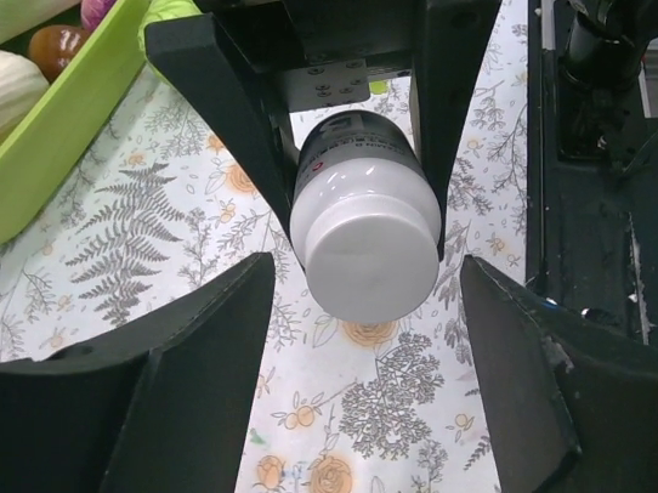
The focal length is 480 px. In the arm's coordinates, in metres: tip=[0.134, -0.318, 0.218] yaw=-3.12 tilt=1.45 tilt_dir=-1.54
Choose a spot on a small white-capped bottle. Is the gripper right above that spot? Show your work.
Small white-capped bottle: at (366, 213)
Where the gripper would land: (367, 265)
Offset right in the picture: about 0.003 m
Offset up in the picture: about 0.003 m
Picture right, in the arm's axes = (cos(yaw), sin(yaw)) = (cos(-3.12), sin(-3.12)) = (-1.000, -0.022)
Picture up, in the arm's axes = (-sin(yaw), cos(yaw)) = (0.022, -1.000)
Move = offset right * picture right + offset up * picture up = 0.003 * (-1.000, -0.022) + 0.003 * (0.022, -1.000) = (-0.003, -0.003) m
New position = tip + move = (0.134, -0.318) + (-0.003, -0.003) = (0.131, -0.321) m
Distance to move = sqrt((-0.003)^2 + (-0.003)^2) = 0.004 m
Lined up (within 0.02 m)? 0.004 < 0.02, so yes
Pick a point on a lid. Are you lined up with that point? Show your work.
Lid: at (372, 247)
Where the gripper would land: (367, 265)
Offset right in the picture: about 0.004 m
Offset up in the picture: about -0.003 m
Picture right, in the arm's axes = (cos(yaw), sin(yaw)) = (cos(-3.12), sin(-3.12)) = (-1.000, -0.022)
Picture up, in the arm's axes = (-sin(yaw), cos(yaw)) = (0.022, -1.000)
Move = offset right * picture right + offset up * picture up = 0.004 * (-1.000, -0.022) + (-0.003) * (0.022, -1.000) = (-0.004, 0.003) m
New position = tip + move = (0.134, -0.318) + (-0.004, 0.003) = (0.130, -0.315) m
Distance to move = sqrt((-0.004)^2 + 0.003^2) = 0.005 m
Lined up (within 0.02 m)? 0.005 < 0.02, so yes
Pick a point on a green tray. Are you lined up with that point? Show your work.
Green tray: at (45, 146)
Where the gripper would land: (367, 265)
Offset right in the picture: about -0.293 m
Offset up in the picture: about 0.194 m
Picture right, in the arm's axes = (cos(yaw), sin(yaw)) = (cos(-3.12), sin(-3.12)) = (-1.000, -0.022)
Picture up, in the arm's axes = (-sin(yaw), cos(yaw)) = (0.022, -1.000)
Move = offset right * picture right + offset up * picture up = -0.293 * (-1.000, -0.022) + 0.194 * (0.022, -1.000) = (0.297, -0.188) m
New position = tip + move = (0.134, -0.318) + (0.297, -0.188) = (0.431, -0.506) m
Distance to move = sqrt(0.297^2 + (-0.188)^2) = 0.352 m
Lined up (within 0.02 m)? 0.352 >= 0.02, so no
